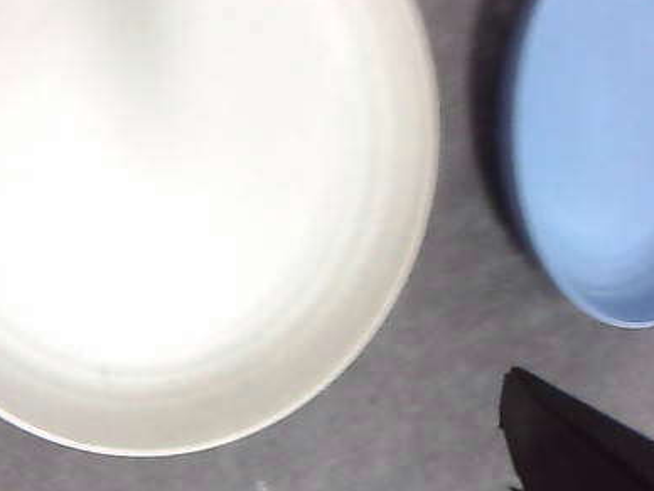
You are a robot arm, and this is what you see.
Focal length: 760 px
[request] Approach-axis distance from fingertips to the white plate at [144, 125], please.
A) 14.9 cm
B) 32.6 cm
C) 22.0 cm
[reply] A)
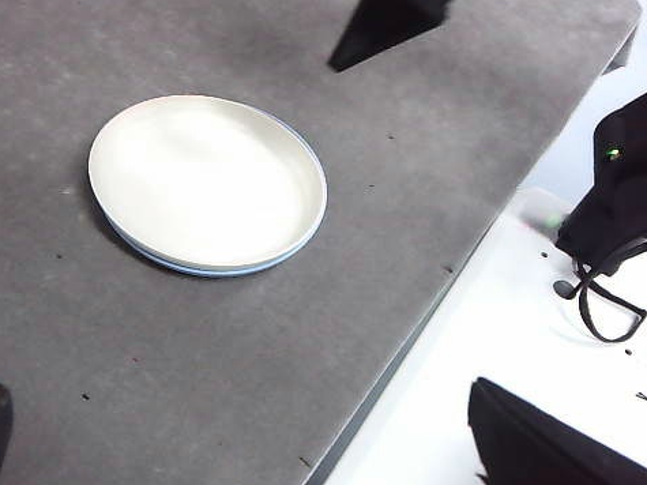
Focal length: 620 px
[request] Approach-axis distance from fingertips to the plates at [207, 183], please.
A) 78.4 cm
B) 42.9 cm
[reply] B)
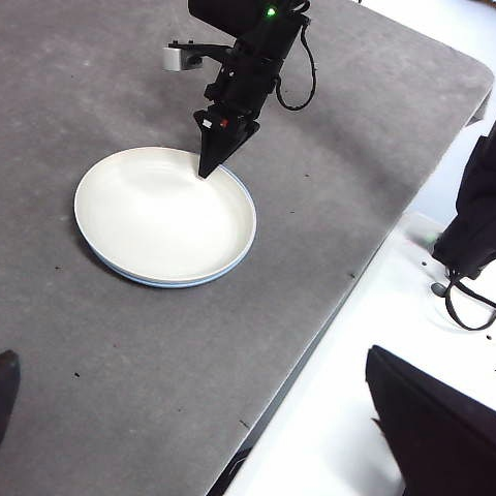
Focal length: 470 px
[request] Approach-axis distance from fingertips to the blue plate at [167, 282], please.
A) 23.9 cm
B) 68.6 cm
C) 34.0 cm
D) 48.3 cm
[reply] C)
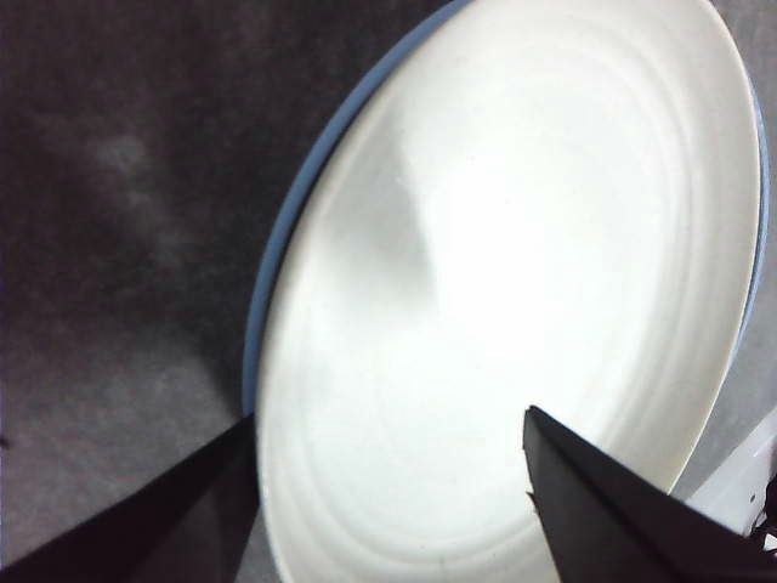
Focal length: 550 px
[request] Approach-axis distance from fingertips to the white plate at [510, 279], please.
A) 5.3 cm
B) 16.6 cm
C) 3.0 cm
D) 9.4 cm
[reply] A)
